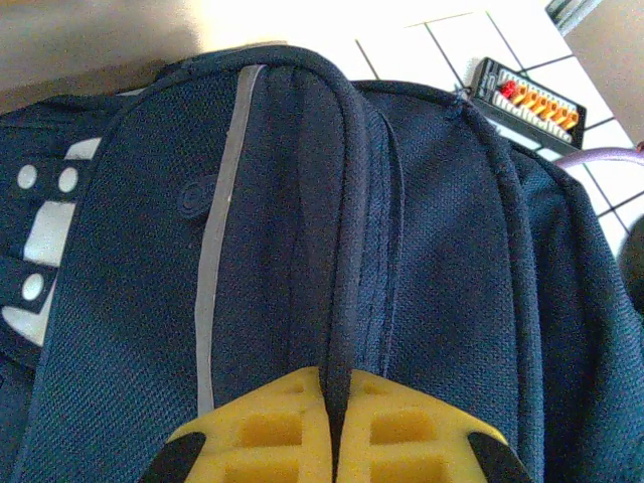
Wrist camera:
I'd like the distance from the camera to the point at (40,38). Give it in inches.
around 11.2 in
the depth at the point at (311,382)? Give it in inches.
around 3.2 in
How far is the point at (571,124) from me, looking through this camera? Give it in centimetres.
around 46.0 cm
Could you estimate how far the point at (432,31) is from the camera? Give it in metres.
around 0.475 m
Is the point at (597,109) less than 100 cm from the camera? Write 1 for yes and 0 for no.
1
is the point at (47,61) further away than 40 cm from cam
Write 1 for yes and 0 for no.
0
